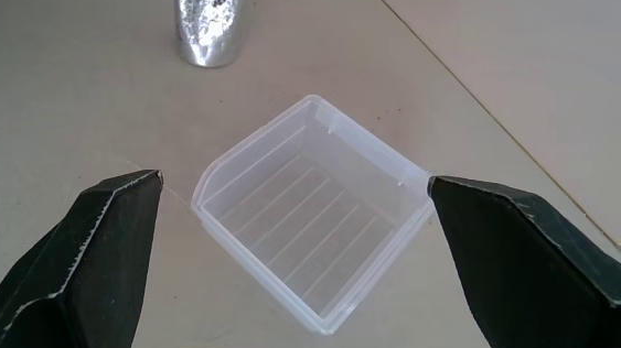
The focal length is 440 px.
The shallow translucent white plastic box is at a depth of 28 cm.
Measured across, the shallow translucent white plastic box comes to 11 cm.
